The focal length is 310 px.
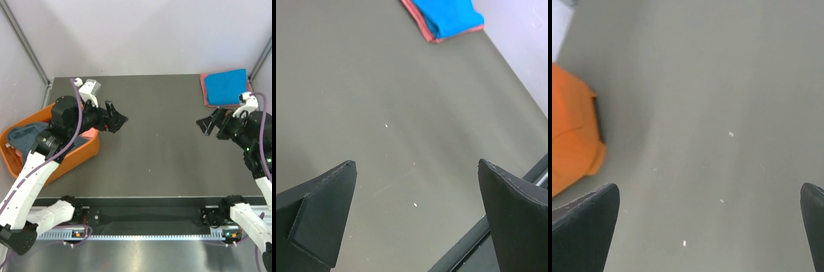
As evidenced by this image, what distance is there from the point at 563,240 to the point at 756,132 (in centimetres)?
39.7

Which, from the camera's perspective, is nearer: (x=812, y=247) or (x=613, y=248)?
(x=812, y=247)

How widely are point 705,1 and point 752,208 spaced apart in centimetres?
42.5

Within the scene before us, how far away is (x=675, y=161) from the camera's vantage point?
0.532 metres

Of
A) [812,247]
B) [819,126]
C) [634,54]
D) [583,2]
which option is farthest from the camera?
[583,2]

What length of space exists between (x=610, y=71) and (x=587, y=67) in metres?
0.093

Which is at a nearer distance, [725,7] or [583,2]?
[725,7]

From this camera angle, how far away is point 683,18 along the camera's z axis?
641 millimetres

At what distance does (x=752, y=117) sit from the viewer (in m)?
0.476

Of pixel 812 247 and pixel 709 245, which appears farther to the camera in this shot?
pixel 709 245

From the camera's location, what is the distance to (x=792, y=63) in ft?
1.532

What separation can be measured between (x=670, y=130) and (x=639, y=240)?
0.654ft

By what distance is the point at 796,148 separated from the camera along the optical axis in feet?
1.381

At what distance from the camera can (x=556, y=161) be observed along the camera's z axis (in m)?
0.555

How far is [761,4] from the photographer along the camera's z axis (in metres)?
0.538

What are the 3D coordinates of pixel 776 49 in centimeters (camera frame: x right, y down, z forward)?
(14.6, -14.2, 49.1)

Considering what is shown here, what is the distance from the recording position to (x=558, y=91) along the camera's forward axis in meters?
0.587

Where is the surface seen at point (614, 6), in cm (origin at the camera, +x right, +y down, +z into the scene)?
(-18.5, -32.9, 80.1)

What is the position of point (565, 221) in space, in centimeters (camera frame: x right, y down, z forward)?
(-3.8, 2.7, 9.7)

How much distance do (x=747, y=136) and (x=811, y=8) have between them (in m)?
0.233

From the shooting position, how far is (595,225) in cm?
12.0

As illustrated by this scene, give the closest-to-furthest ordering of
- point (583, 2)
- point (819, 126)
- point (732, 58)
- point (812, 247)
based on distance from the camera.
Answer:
point (812, 247)
point (819, 126)
point (732, 58)
point (583, 2)

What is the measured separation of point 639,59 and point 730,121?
0.942 feet
